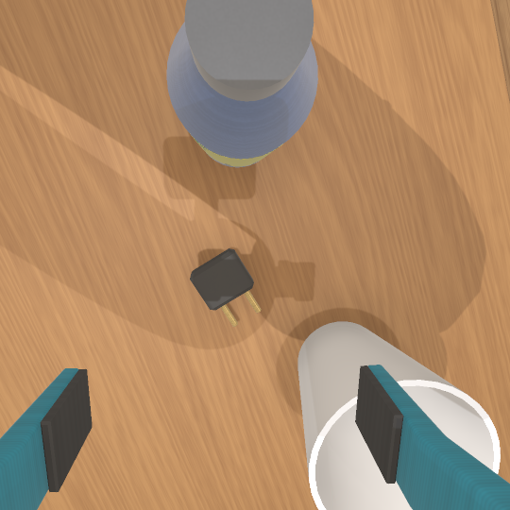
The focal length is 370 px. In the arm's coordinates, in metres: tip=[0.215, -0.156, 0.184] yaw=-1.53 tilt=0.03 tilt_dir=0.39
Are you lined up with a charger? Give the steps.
Charger: pixel (224, 282)
Spot straight below the gripper: (228, 276)
Gap right in the picture ≈ -0.003 m
Gap up in the picture ≈ -0.005 m
Picture right, in the arm's axes = (cos(yaw), sin(yaw)) = (cos(-1.53), sin(-1.53)) = (0.041, -0.999)
Picture up, in the arm's axes = (-sin(yaw), cos(yaw)) = (0.999, 0.041)
Move = gap right · picture right + gap up · picture up = -0.003 · (0.041, -0.999) + (-0.005) · (0.999, 0.041) = (-0.005, 0.003) m
Goal = tip + move = (0.215, -0.156) + (-0.005, 0.003) = (0.210, -0.153) m
Length of the move = √((-0.005)² + 0.003²) = 0.006 m
Lined up (within 0.02 m)? 0.006 < 0.02, so yes
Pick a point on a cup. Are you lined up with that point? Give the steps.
Cup: pixel (344, 443)
Spot straight below the gripper: (228, 276)
Gap right in the picture ≈ 0.075 m
Gap up in the picture ≈ -0.103 m
Picture right, in the arm's axes = (cos(yaw), sin(yaw)) = (cos(-1.53), sin(-1.53)) = (0.041, -0.999)
Picture up, in the arm's axes = (-sin(yaw), cos(yaw)) = (0.999, 0.041)
Move = gap right · picture right + gap up · picture up = 0.075 · (0.041, -0.999) + (-0.103) · (0.999, 0.041) = (-0.100, -0.079) m
Goal = tip + move = (0.215, -0.156) + (-0.100, -0.079) = (0.115, -0.235) m
Length of the move = √((-0.100)² + (-0.079)²) = 0.127 m
Lined up (within 0.02 m)? 0.127 ≥ 0.02, so no
